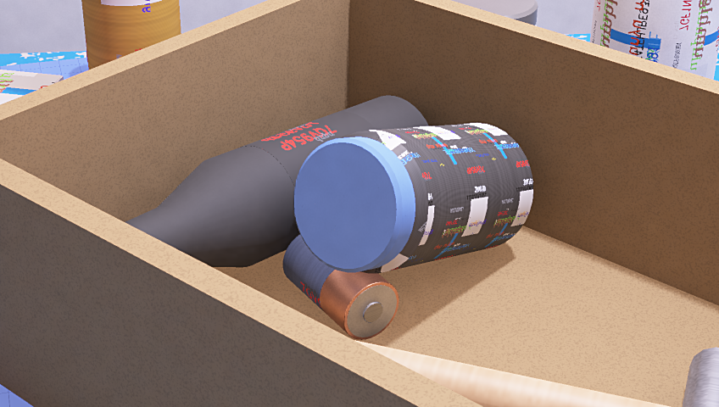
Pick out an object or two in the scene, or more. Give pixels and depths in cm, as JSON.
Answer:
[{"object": "jar", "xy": [411, 196], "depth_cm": 60.0}]

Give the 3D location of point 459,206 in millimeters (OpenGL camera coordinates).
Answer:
(50, -1, -630)

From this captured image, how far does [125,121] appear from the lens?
0.65 m

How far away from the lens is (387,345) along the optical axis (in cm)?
64.0

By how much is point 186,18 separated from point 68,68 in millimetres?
332

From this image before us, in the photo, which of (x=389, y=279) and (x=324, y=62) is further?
(x=324, y=62)

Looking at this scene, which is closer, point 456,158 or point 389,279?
point 456,158

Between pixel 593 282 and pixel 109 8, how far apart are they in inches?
13.02

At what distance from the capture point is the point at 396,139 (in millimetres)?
615

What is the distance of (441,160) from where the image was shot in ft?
2.05

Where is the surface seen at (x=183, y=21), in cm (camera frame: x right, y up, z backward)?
(-17.3, 17.9, -125.4)

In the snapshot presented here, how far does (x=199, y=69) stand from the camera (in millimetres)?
684

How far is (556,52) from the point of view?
2.230 ft

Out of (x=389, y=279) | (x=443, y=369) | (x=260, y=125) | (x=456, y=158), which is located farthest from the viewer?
(x=260, y=125)

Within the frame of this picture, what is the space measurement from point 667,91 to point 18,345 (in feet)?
1.12

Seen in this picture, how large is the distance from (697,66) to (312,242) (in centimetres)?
27.0

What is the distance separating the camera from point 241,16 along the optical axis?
70.6cm

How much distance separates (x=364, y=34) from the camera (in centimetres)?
76.7
